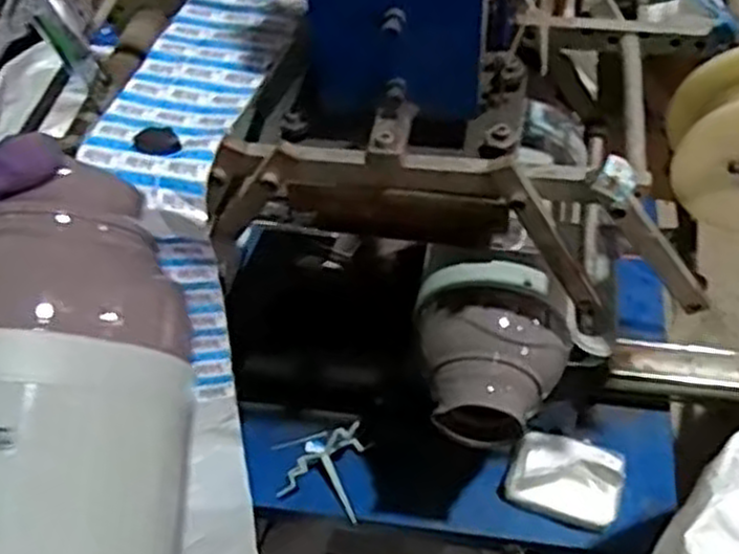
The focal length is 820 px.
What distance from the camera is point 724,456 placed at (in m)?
0.644

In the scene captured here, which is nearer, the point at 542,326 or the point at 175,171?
the point at 175,171

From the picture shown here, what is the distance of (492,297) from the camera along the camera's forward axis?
0.729 metres

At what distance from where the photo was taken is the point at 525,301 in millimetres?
734

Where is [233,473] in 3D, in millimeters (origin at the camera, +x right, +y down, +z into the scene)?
(-127, 184, 779)

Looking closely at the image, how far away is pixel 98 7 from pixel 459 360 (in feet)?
1.493

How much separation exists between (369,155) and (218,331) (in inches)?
8.65

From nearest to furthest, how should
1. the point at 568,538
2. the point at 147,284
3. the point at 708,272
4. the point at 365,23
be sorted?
the point at 147,284 → the point at 365,23 → the point at 568,538 → the point at 708,272

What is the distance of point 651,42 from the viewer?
69.4 cm

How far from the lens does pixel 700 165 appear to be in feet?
1.959

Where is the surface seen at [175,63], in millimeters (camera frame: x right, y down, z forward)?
(-159, -176, 682)

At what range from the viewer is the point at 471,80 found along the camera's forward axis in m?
0.606

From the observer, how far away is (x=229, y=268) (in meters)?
1.087

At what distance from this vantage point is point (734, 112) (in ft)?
1.827

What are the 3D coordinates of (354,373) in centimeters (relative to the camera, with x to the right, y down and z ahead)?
(-1.7, 11.5, 98.5)

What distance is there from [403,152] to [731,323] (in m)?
1.534

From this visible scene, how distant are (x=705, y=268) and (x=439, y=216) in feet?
4.634

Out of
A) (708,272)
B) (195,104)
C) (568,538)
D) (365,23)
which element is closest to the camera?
(365,23)

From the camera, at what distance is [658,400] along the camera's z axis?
102.6 centimetres

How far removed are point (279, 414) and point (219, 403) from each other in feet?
0.972

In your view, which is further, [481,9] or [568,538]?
[568,538]

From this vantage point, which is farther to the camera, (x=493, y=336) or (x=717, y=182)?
(x=493, y=336)

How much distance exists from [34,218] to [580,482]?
0.691 m
